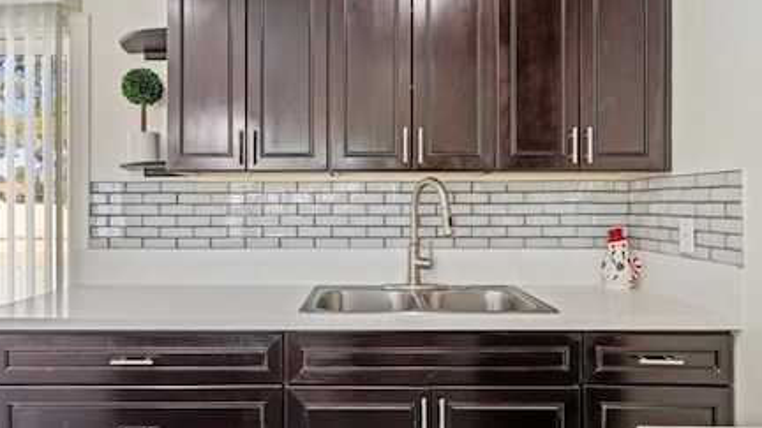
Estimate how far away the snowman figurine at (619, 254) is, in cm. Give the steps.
Opposite edges: (621, 227), (621, 288)
Actual span ≈ 22.5 cm
Span in the image = 288 - 227 = 61 px
Focal length ≈ 700 px
Depth = focal length * actual span / span in the image = 700 * 22.5 / 61 = 258.2 cm
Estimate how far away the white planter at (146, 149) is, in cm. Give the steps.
Opposite edges: (128, 147), (161, 147)
Actual span ≈ 12.3 cm
Span in the image = 161 - 128 = 33 px
Depth = focal length * actual span / span in the image = 700 * 12.3 / 33 = 260.9 cm
